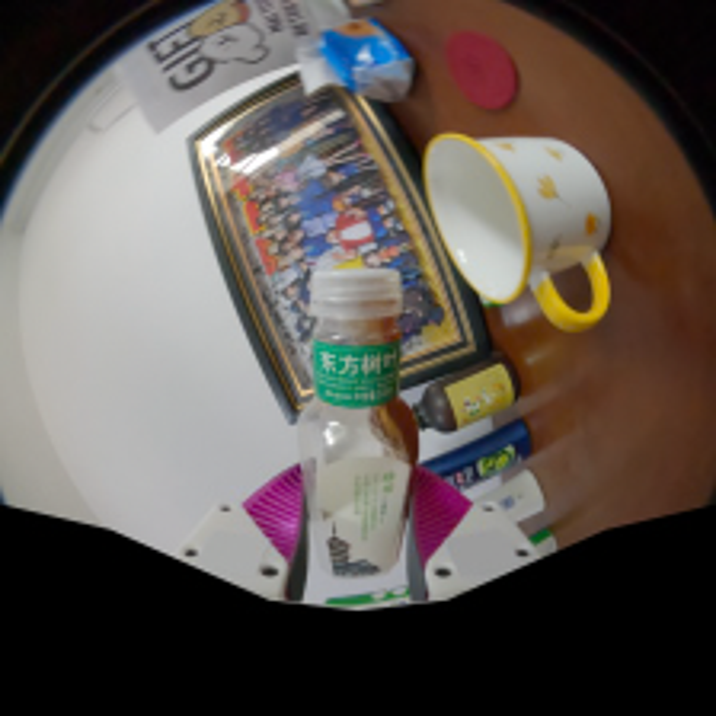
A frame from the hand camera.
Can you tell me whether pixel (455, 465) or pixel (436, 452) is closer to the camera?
pixel (455, 465)

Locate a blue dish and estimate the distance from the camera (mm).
not in the image

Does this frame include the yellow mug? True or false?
true

